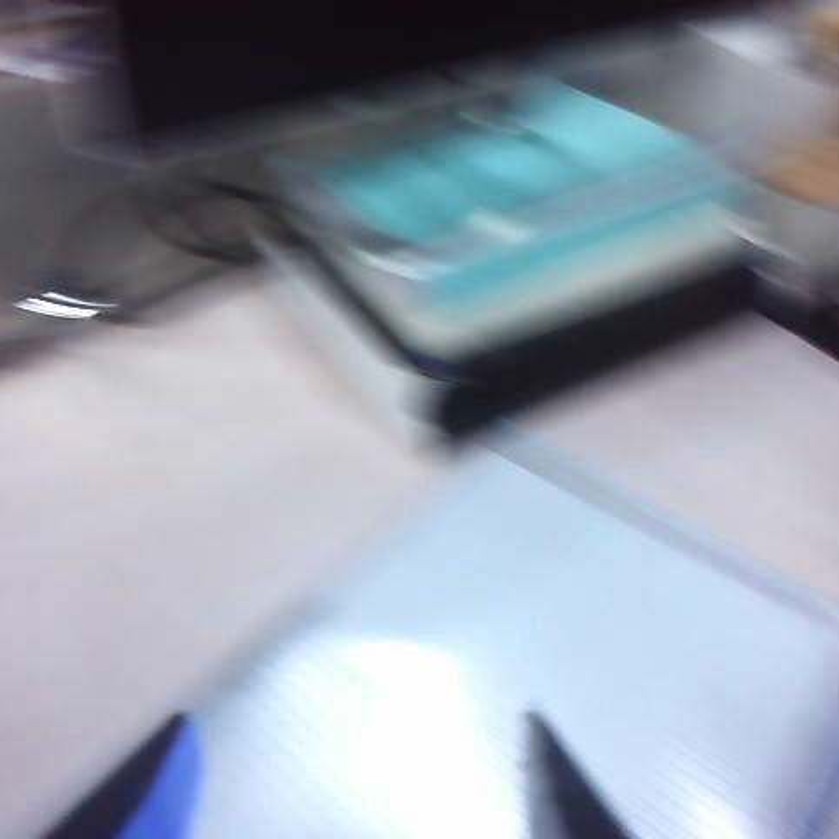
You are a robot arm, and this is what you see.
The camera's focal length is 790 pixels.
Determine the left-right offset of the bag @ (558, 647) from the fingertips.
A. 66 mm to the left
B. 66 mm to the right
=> B
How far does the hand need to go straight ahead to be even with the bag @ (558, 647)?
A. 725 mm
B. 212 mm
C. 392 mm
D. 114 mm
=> B
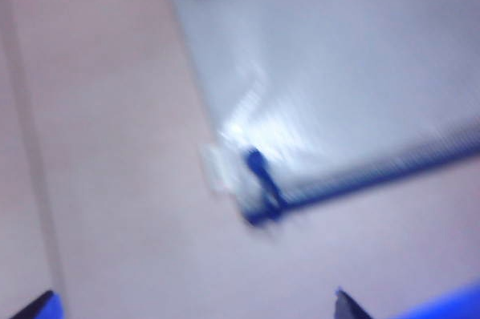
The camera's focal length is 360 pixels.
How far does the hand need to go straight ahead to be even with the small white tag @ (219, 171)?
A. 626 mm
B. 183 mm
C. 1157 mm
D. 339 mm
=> B
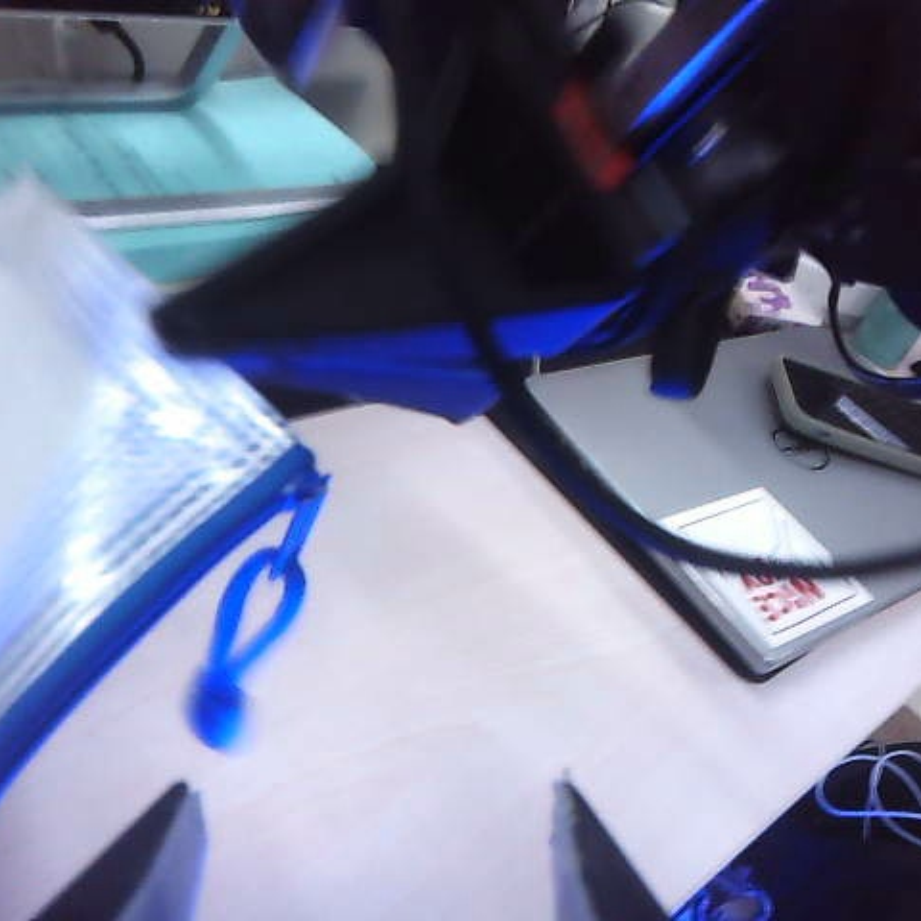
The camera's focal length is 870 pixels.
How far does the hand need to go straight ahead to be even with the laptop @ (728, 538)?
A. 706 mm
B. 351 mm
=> B
